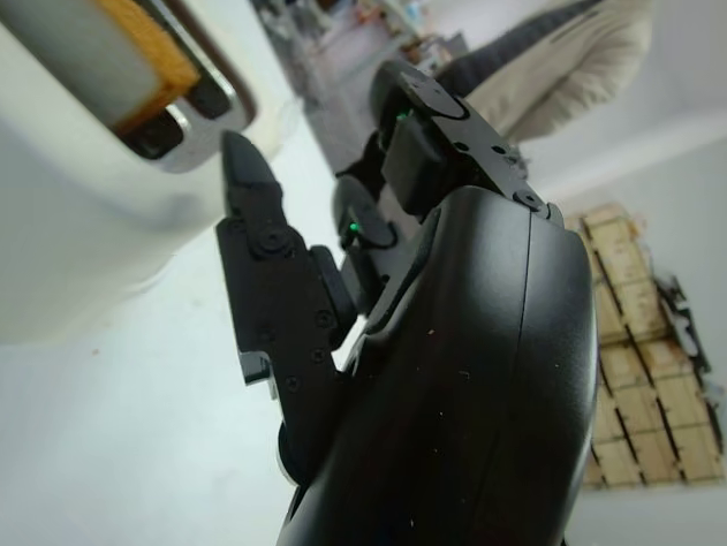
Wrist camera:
- By how much does the camera's distance to pixel <322, 202> exceed its distance to pixel <163, 249>?
(1) 53.5cm
(2) 24.3cm
(3) 36.1cm
- 3
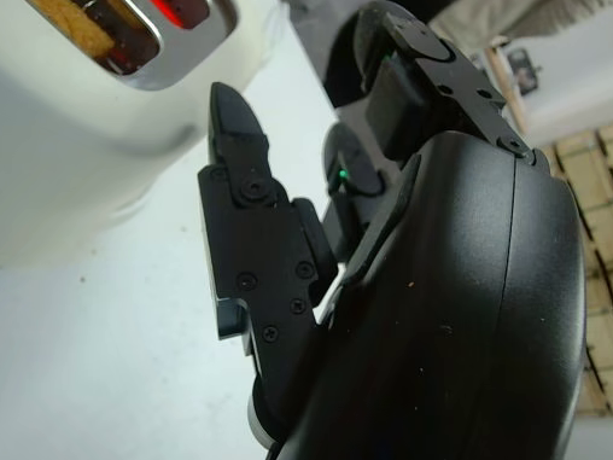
- By how much does the camera's distance to pixel <275, 41> exceed its distance to pixel <123, 335>?
(1) 34.5cm
(2) 22.0cm
(3) 14.0cm
- 2
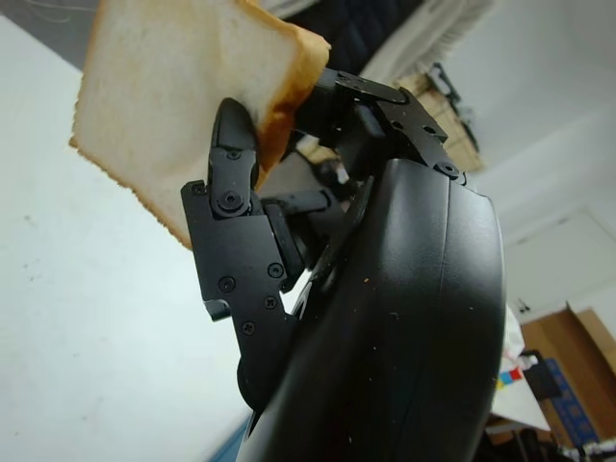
- By how much does the camera's distance to pixel <32, 101> exceed its distance to pixel <434, 271>?
(1) 24.3cm
(2) 40.6cm
- 1
